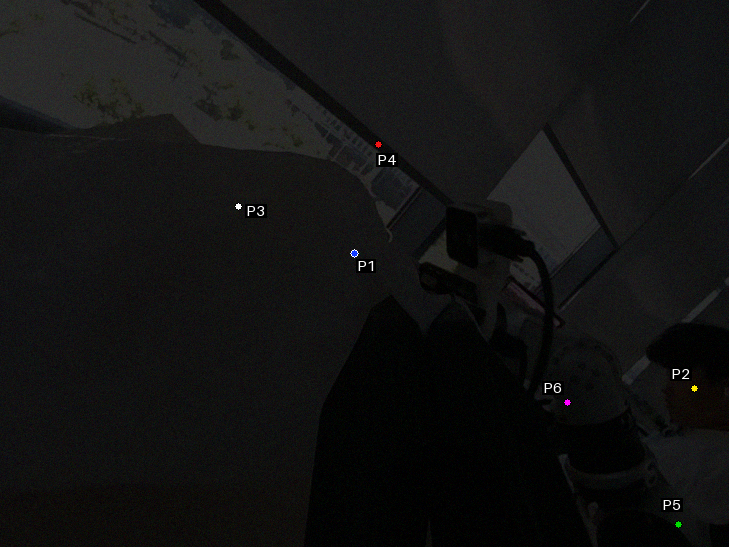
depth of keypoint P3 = 11.6 centimeters
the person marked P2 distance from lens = 97.1 centimeters
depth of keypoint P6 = 33.7 centimeters
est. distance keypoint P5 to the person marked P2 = 83.3 centimeters
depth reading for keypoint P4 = 112.2 centimeters
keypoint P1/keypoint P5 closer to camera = keypoint P1
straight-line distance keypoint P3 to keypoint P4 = 105.6 centimeters
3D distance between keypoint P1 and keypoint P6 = 30.0 centimeters
